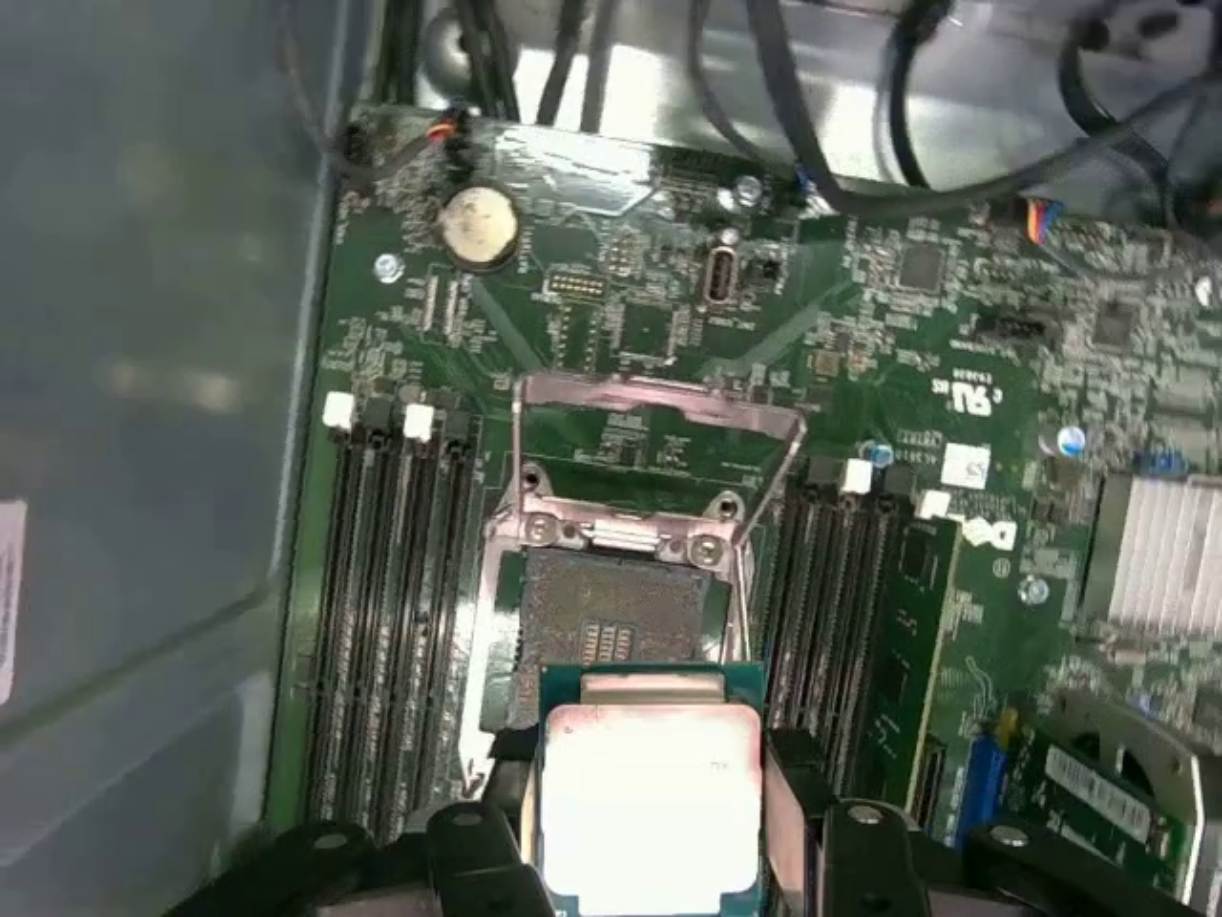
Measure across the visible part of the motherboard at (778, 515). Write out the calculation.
True size ≈ 26.0 cm
Endpoints: (305, 466), (1209, 560)
Size in the image = √((1209 - 305)² + (560 - 466)²) = 909 px
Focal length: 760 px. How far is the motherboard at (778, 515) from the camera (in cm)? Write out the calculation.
Distance from the camera = focal length · true size / size in the image = 760 · 26.0 / 909 = 21.7 cm
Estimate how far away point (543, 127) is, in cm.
21.1
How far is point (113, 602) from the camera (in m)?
0.137
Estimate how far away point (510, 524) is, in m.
0.214
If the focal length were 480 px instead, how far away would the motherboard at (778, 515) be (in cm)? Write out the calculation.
Distance from the camera = focal length · true size / size in the image = 480 · 26.0 / 909 = 13.7 cm
